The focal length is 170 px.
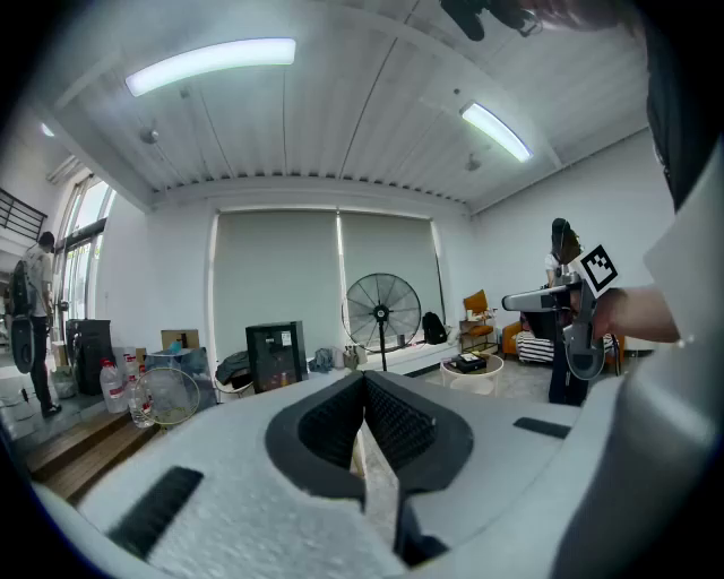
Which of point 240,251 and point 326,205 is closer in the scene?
point 240,251

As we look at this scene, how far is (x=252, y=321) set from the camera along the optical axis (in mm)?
1944

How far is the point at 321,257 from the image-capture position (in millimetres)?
2345

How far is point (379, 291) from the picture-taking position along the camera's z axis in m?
1.686

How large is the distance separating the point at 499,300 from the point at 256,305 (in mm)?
4015

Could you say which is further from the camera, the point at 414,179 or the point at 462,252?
the point at 462,252

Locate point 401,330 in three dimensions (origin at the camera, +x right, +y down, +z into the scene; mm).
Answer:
(395, 437, 1667)

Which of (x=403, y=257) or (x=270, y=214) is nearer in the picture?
(x=270, y=214)

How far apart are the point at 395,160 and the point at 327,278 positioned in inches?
73.21

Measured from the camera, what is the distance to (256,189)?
1.863 meters

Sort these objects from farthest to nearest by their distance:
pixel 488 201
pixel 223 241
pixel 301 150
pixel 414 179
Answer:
pixel 488 201
pixel 414 179
pixel 223 241
pixel 301 150

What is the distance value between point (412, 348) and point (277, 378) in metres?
1.985

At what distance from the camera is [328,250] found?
2.390 m

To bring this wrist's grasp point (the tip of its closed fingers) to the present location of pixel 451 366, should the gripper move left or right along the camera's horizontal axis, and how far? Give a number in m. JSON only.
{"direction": "right", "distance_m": 0.871}

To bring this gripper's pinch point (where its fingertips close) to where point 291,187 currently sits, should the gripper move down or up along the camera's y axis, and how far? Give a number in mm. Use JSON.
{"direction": "up", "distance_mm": 1401}

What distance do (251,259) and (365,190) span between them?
6.205ft

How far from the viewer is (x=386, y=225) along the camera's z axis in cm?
275.1

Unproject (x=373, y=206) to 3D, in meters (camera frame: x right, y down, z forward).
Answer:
(0.188, -1.263, 2.505)

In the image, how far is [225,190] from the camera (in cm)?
172.2

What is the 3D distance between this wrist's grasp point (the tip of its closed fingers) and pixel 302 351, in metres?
1.467

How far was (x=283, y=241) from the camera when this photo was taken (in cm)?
219.6

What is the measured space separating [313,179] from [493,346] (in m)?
4.005

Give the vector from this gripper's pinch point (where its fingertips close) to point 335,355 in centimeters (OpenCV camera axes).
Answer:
(-33.7, 80.2, 193.1)

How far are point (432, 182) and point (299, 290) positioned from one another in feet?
8.727

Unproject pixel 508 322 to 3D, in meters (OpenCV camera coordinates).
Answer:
(2.665, 0.645, 2.515)

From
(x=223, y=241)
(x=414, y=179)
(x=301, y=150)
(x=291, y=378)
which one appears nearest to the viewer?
(x=291, y=378)

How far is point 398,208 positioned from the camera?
8.742 feet
